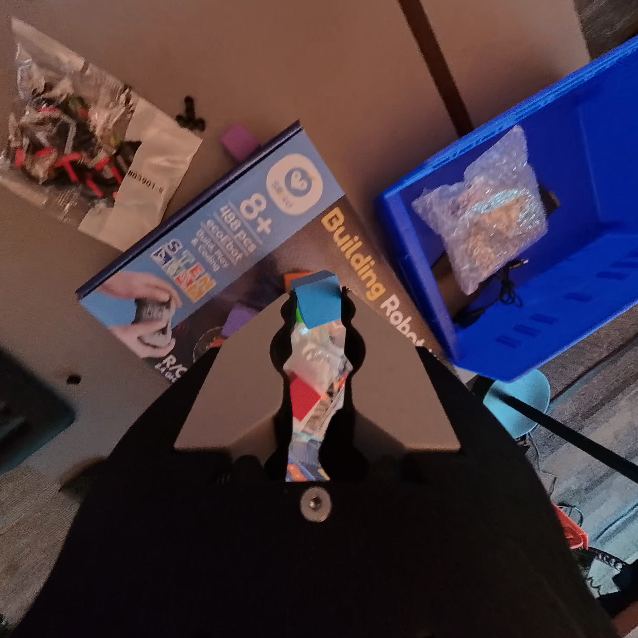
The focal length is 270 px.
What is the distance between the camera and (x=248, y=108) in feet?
0.82

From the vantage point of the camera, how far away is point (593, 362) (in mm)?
1375

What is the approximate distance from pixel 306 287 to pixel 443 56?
312 millimetres

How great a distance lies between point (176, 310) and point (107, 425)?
177 mm

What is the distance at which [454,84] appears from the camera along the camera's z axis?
0.925 feet

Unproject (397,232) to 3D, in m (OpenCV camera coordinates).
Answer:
(0.075, -0.082, 0.255)

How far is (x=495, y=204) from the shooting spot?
262mm

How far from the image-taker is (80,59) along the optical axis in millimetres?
209

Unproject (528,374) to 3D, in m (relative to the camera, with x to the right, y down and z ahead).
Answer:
(0.967, 0.258, 1.234)

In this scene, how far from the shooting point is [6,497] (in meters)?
0.97

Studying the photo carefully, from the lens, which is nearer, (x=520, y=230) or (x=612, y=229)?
(x=520, y=230)

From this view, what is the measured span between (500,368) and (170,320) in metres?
0.31

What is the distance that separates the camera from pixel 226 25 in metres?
0.23

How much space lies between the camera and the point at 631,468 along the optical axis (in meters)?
0.83

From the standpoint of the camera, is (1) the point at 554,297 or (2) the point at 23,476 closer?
(1) the point at 554,297

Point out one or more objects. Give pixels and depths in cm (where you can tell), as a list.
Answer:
- red cube (303,397): 20.3 cm
- bubble-wrap packet (483,224): 26.9 cm
- blue cube (317,303): 15.0 cm
- blue printed box (214,241): 21.7 cm
- green cube (299,316)
- blue bin (586,241): 35.3 cm

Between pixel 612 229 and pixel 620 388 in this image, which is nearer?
pixel 612 229

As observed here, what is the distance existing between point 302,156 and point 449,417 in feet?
0.72
